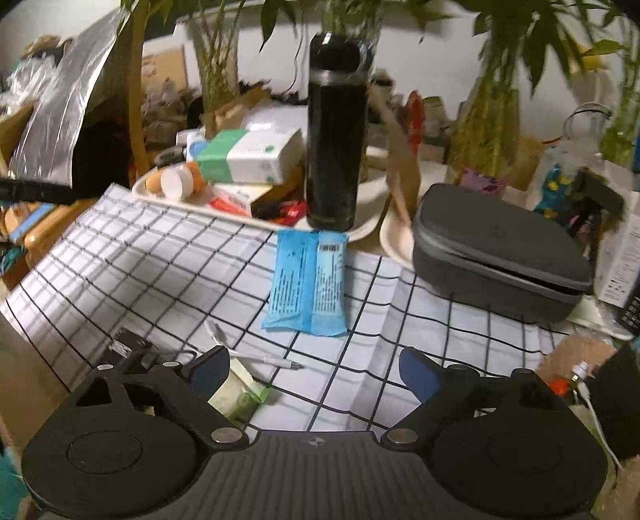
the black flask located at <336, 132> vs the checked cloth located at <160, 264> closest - The black flask
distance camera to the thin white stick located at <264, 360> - 257 millimetres
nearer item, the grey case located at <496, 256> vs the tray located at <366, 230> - The grey case
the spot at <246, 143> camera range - 373 millimetres
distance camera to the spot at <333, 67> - 232 millimetres
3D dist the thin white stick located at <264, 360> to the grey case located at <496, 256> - 229 millimetres
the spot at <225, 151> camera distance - 369 millimetres
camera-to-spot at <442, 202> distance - 303 millimetres
